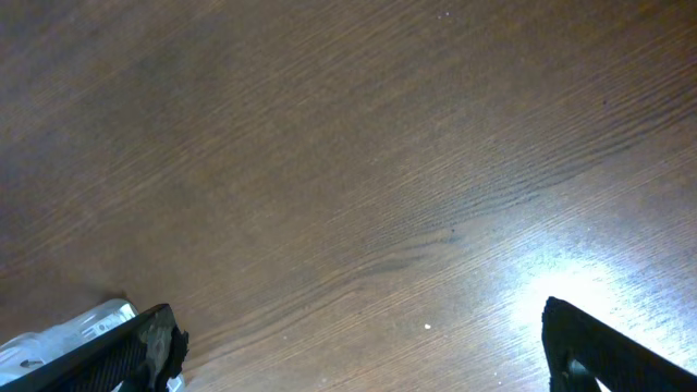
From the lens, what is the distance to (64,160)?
321 mm

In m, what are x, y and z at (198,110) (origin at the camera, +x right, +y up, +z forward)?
(-0.128, 0.074, 0.308)

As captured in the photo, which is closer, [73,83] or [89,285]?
[73,83]

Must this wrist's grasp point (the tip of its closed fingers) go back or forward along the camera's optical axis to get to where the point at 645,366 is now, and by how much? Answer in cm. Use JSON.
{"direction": "back", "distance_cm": 3.3}

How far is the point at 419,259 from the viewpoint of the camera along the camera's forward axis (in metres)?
0.312

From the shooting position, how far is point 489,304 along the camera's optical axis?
0.313 m

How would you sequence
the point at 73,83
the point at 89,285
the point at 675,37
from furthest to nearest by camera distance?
the point at 89,285 → the point at 73,83 → the point at 675,37

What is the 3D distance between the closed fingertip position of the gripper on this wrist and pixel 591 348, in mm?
56

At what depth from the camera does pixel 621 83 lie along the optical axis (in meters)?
0.284

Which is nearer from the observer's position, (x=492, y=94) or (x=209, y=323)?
(x=492, y=94)

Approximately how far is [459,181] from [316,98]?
141mm

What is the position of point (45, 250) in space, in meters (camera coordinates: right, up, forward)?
(-0.286, -0.054, 0.333)

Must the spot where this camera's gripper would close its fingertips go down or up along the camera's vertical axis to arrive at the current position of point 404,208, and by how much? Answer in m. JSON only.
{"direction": "up", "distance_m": 0.023}

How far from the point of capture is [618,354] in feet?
0.220

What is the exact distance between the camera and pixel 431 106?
296 mm

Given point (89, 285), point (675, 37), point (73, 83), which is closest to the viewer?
point (675, 37)

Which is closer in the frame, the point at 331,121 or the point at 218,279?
the point at 331,121

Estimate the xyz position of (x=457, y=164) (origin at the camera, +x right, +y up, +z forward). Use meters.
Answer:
(0.096, 0.025, 0.300)

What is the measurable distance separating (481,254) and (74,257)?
37.7 centimetres

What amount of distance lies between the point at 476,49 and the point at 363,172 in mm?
137

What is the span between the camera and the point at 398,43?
0.956 feet

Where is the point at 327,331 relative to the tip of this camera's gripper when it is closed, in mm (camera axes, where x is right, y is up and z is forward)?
(-16, -91, 230)

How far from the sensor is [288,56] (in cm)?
29.8

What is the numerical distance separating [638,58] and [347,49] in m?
0.234

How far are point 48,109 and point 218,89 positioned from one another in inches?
6.28

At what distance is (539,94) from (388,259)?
18.8 cm

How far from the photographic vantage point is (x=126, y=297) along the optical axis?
13.13 inches
